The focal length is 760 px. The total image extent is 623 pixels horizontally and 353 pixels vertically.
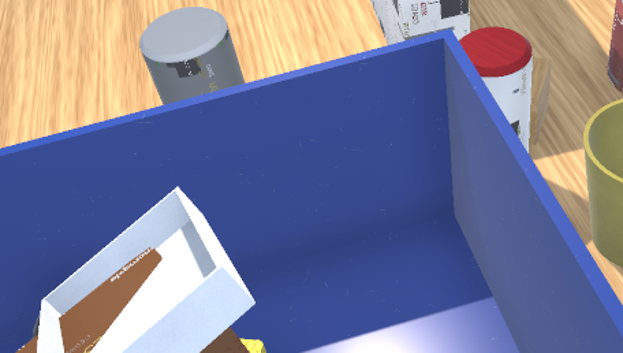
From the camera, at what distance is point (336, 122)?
490 mm

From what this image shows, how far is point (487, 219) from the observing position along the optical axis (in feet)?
1.57

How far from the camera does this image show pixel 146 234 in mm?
443

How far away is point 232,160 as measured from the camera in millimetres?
494

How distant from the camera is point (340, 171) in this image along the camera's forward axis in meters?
0.52

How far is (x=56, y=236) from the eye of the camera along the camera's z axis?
508mm

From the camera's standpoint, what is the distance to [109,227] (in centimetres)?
51.3

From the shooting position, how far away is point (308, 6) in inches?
32.13

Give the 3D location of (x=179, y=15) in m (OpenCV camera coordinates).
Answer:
(-0.111, -0.136, 0.640)

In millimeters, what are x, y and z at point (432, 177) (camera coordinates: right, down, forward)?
(88, 0, 544)
